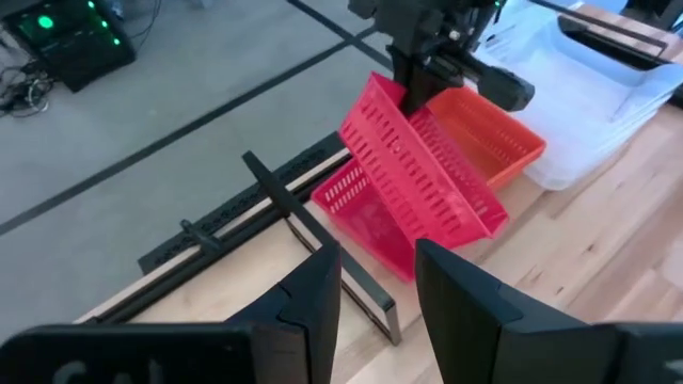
To turn away from the red basket at pixel (444, 207), should the wrist camera pan right or left?
1. right
2. left

2

Which half of the frame is the better place to drop a tool that must not touch the part of the orange basket at pixel (502, 147), left or right?
1. right
2. left

2

Does hugging the right side of the frame give more or less clearance from the red basket at pixel (444, 207) than hugging the left side?
1. more
2. less

2

